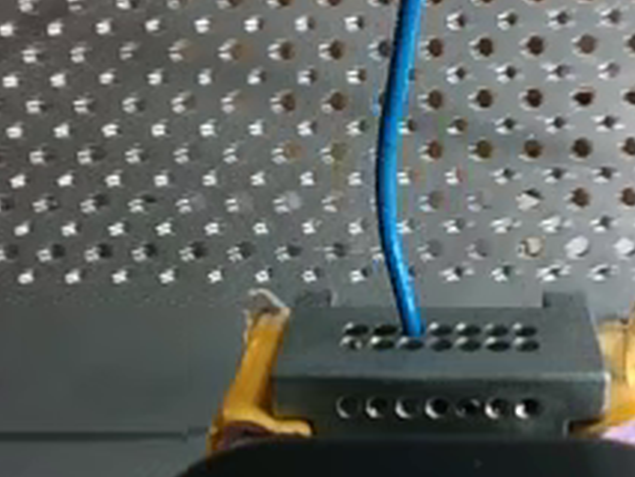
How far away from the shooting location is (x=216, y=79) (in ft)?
1.23

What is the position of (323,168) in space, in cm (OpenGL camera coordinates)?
(0.3, 2.9, -37.2)

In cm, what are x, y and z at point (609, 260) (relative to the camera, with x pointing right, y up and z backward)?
(11.9, -0.9, -35.4)

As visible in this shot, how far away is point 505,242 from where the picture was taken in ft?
1.19

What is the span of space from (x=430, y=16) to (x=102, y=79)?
13.6 centimetres

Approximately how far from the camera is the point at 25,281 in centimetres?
40.0

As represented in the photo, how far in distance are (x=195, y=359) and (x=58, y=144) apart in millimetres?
105

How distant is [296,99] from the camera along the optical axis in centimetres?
37.1

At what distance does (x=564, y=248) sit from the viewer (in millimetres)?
357

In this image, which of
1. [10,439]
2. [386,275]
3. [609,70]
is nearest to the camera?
[609,70]

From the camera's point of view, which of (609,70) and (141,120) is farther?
(141,120)

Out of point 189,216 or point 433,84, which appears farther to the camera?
point 189,216

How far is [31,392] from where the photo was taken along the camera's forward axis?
40.5 cm

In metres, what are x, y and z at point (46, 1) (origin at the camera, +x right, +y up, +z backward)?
(-0.107, 0.094, -0.384)

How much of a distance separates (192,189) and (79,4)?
85 millimetres

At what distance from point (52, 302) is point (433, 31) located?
7.76 inches

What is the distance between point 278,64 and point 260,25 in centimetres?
1.7

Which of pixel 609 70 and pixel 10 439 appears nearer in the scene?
pixel 609 70

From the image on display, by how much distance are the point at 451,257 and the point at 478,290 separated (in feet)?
0.06

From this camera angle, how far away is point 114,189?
388mm

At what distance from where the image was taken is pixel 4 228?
15.67 inches

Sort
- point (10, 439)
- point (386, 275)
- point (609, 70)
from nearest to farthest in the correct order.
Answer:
1. point (609, 70)
2. point (386, 275)
3. point (10, 439)

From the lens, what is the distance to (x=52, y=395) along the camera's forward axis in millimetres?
404
